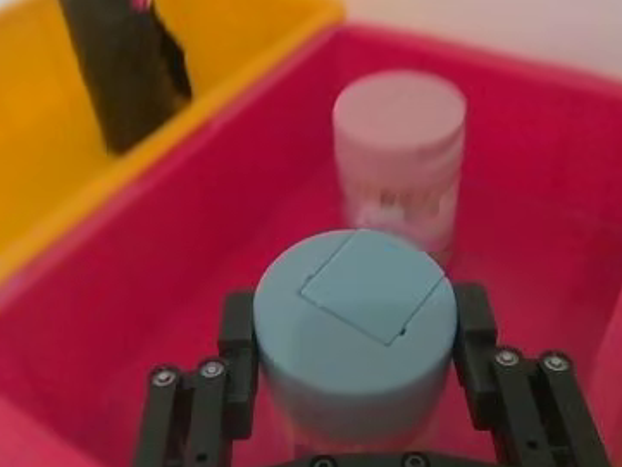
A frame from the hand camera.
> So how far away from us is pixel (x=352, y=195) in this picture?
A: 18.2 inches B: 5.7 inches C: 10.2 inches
C
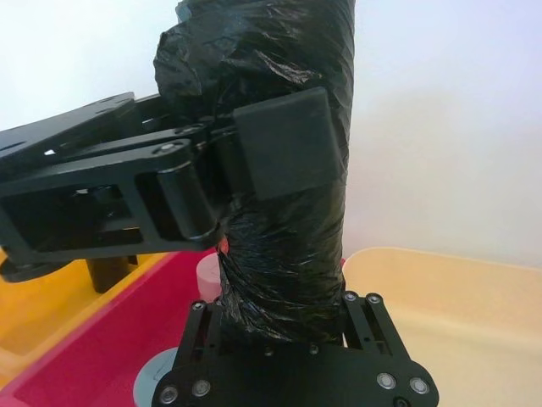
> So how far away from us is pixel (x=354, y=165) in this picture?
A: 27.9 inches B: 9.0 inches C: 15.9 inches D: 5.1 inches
C
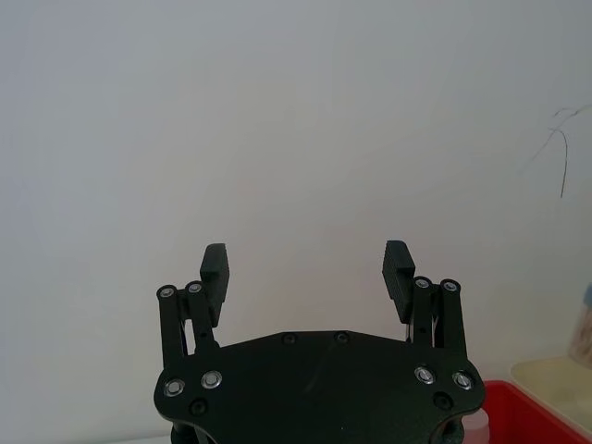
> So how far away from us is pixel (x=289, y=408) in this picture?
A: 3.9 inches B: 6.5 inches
A
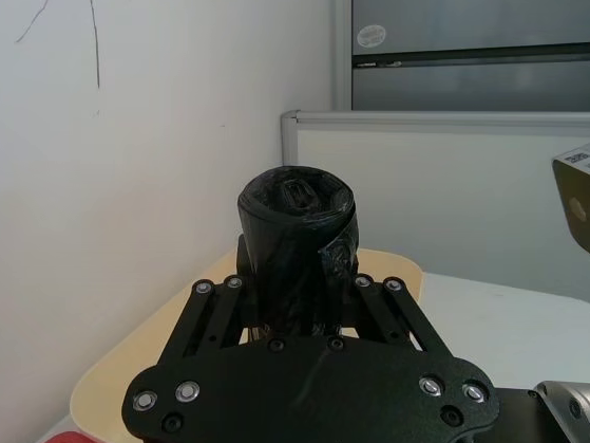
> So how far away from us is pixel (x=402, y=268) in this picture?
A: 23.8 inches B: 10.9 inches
A
